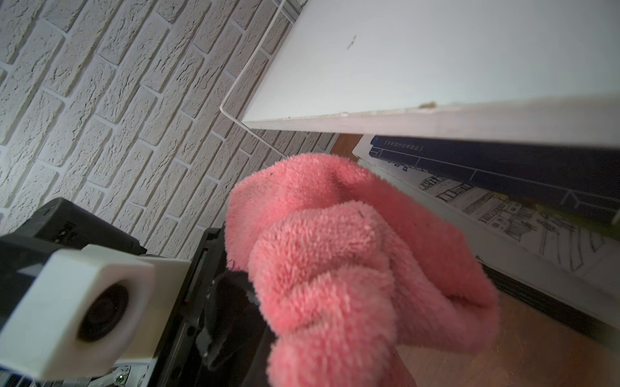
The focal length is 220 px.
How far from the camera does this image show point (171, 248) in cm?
66.6

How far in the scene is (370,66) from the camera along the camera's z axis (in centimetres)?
7.1

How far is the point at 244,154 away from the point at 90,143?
372 millimetres

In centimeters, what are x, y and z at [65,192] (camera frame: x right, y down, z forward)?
(-57.0, 0.4, 52.3)

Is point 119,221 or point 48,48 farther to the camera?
point 119,221

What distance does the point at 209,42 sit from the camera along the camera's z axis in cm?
58.8

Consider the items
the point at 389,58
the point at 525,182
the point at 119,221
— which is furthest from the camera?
the point at 119,221

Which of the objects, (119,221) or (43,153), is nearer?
(43,153)

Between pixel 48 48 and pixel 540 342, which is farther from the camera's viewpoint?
pixel 48 48

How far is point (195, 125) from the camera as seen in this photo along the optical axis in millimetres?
619

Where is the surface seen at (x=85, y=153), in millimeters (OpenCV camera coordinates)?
(-522, -83, 524)

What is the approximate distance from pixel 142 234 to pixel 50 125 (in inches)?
12.08

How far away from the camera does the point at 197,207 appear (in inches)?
26.49

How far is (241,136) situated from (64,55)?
409 mm

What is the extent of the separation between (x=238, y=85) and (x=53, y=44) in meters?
0.39

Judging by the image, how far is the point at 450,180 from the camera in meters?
0.20

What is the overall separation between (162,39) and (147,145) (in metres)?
0.25

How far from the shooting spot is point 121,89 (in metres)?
0.53

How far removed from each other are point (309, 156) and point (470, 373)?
1.173 ft

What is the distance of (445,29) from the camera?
0.177 ft

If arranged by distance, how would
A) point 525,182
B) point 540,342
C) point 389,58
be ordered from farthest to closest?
point 540,342
point 525,182
point 389,58

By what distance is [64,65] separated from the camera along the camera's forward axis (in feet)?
1.56

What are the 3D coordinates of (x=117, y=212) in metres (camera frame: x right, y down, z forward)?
(-0.490, 0.054, 0.580)
